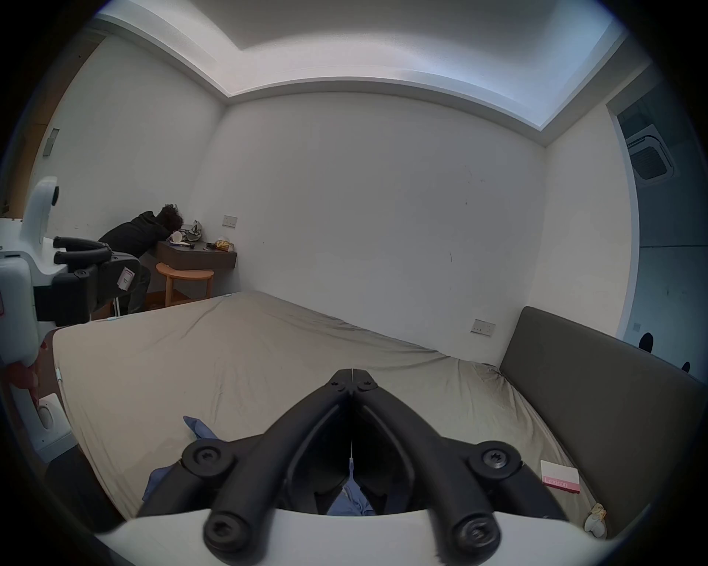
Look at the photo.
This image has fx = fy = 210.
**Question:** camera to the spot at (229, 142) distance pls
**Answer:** 5.2 ft

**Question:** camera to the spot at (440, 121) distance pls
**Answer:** 3.9 ft

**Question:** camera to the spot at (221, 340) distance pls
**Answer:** 2.5 ft

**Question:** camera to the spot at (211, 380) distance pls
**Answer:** 1.7 ft

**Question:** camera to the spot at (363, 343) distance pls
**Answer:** 3.9 ft

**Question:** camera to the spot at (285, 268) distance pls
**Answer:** 5.0 ft

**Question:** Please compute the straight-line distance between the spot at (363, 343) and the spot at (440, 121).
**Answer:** 5.6 ft

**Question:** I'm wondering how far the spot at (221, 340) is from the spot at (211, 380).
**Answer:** 0.9 ft

